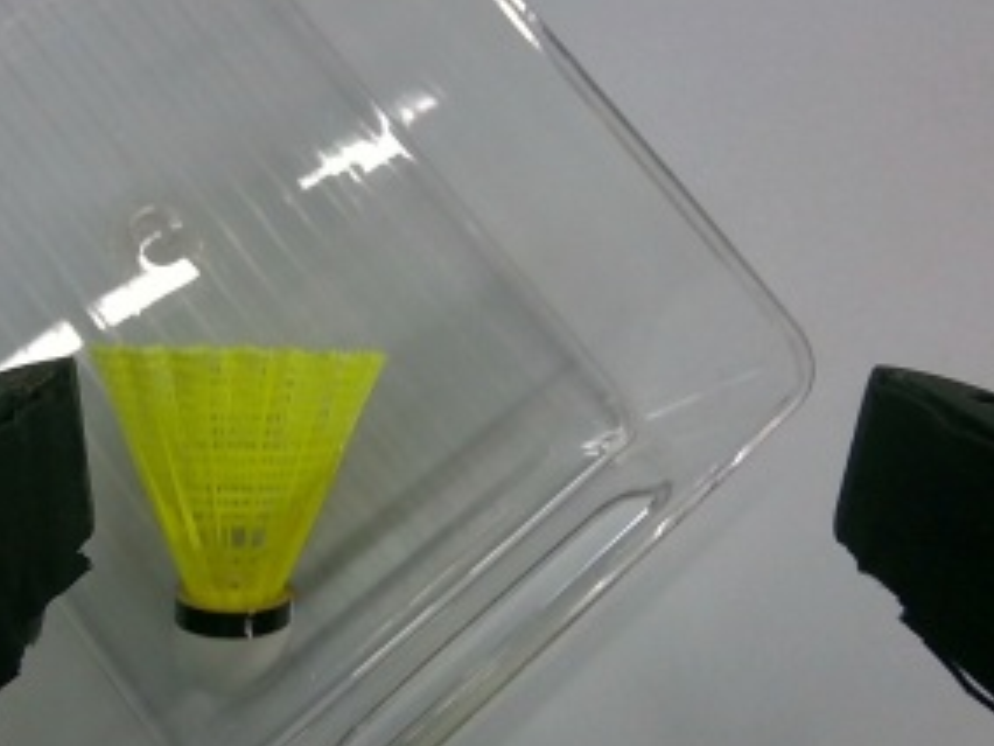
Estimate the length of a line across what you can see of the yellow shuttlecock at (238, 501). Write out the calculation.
True size ≈ 7.3 cm
Endpoints: (238, 348), (238, 681)
Size in the image = 681 − 348 = 333 px
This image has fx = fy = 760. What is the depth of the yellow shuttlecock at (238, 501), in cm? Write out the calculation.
Distance = focal length × true size ÷ size in the image = 760 × 7.3 ÷ 333 = 16.7 cm
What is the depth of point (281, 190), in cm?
22.0
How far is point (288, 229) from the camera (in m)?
0.218
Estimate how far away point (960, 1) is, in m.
0.272
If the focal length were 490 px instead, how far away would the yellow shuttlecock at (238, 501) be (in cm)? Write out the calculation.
Distance = focal length × true size ÷ size in the image = 490 × 7.3 ÷ 333 = 10.7 cm
